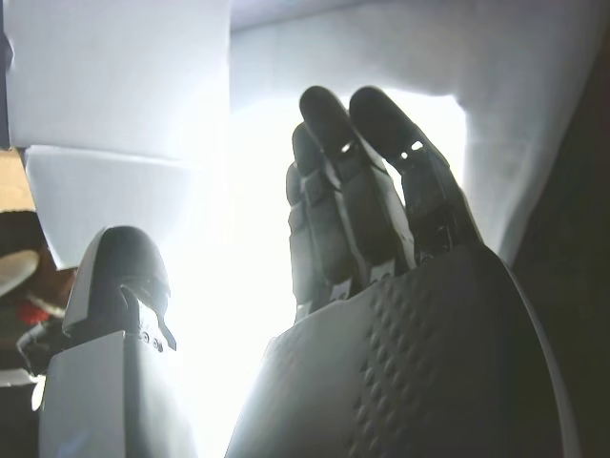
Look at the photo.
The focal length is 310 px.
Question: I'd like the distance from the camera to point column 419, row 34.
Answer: Around 11.1 inches.

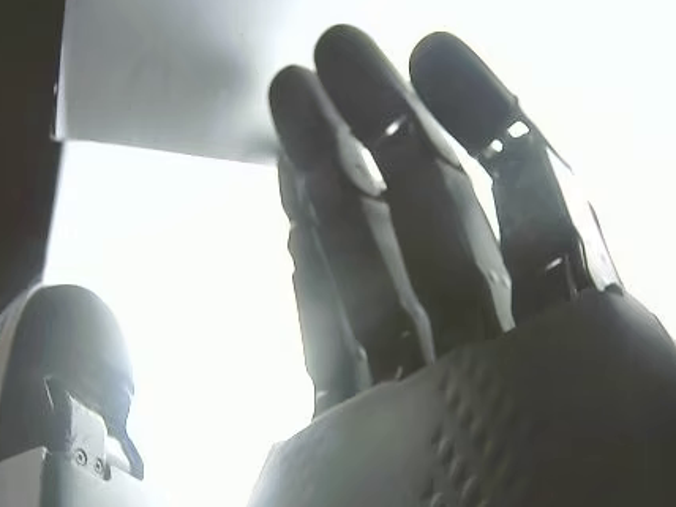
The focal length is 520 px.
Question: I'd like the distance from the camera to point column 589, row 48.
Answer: Around 10.9 inches.

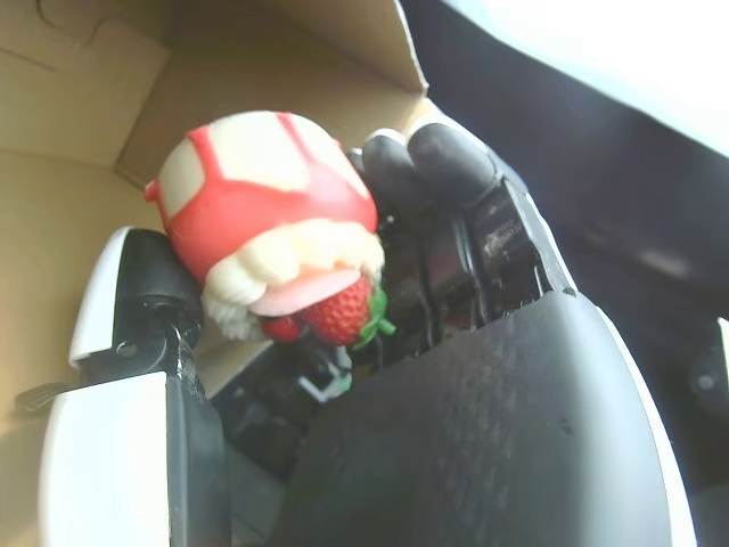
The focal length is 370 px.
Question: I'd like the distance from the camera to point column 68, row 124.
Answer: Around 8.5 inches.

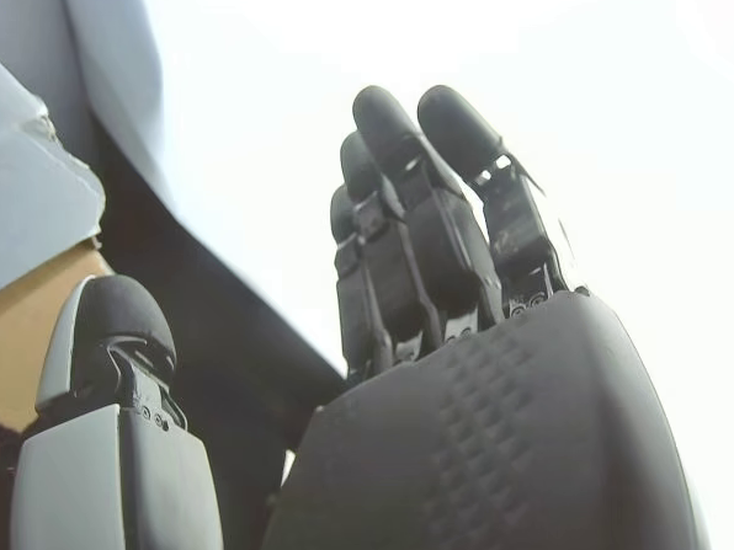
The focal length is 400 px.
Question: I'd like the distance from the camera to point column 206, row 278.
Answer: Around 22.4 inches.

